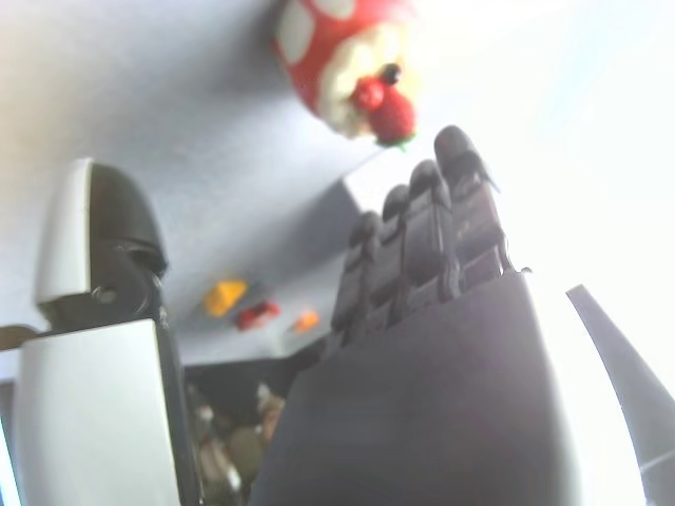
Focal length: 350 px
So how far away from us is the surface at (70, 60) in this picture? about 12.6 centimetres
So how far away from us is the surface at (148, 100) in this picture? about 15.6 centimetres
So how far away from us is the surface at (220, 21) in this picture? about 14.2 centimetres
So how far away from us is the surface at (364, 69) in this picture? about 14.1 centimetres
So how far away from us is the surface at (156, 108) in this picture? about 16.1 centimetres
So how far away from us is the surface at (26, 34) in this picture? about 11.3 centimetres
